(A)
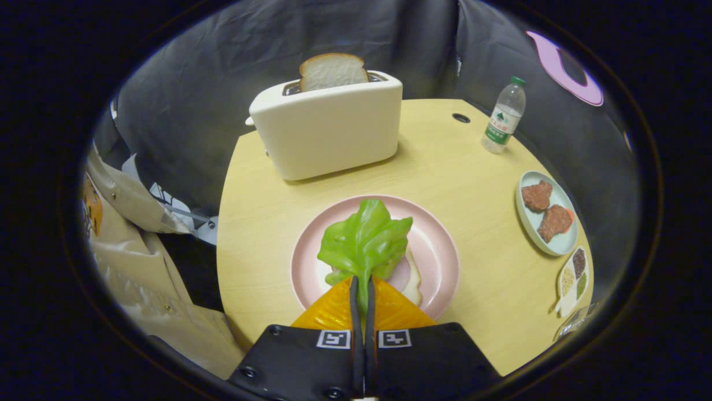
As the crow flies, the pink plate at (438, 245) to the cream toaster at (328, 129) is 0.222 m.
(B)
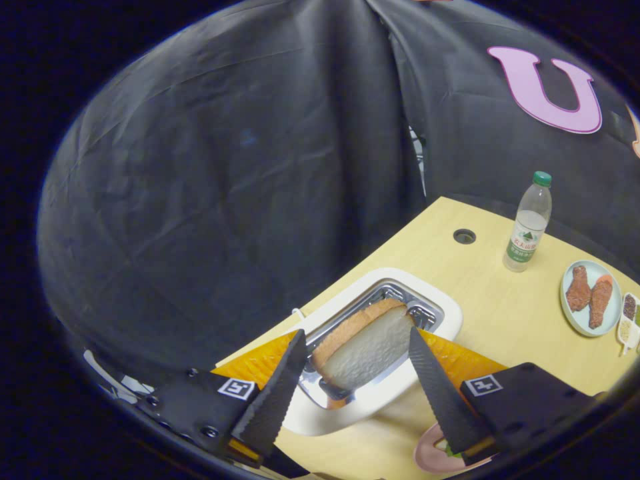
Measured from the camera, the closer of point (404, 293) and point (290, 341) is point (290, 341).
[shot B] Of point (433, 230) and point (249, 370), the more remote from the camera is point (433, 230).
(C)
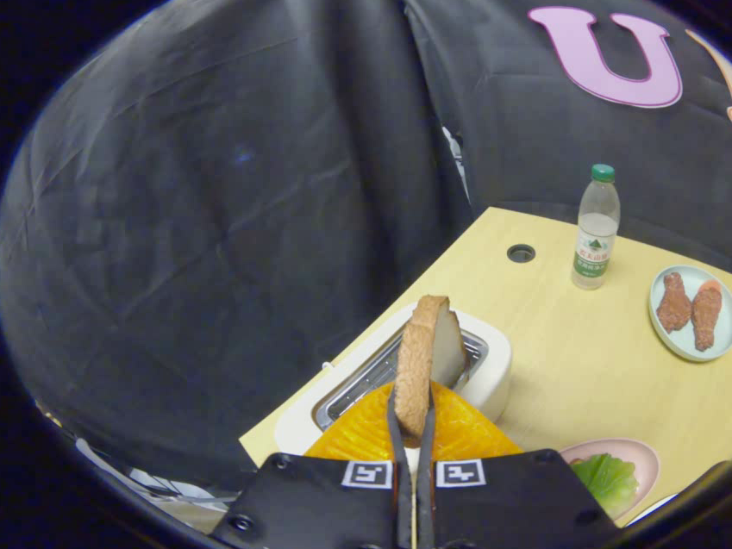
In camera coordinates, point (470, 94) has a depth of 0.464 m.
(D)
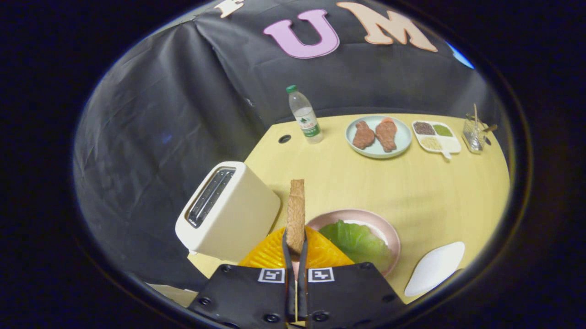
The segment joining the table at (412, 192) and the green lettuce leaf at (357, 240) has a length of 0.180 m.
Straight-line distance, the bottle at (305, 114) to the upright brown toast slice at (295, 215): 0.380 m.
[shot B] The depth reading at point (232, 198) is 0.461 m.
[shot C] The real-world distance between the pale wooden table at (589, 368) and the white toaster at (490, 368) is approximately 0.228 m.
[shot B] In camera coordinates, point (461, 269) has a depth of 0.363 m.
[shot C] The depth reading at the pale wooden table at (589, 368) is 0.265 m.
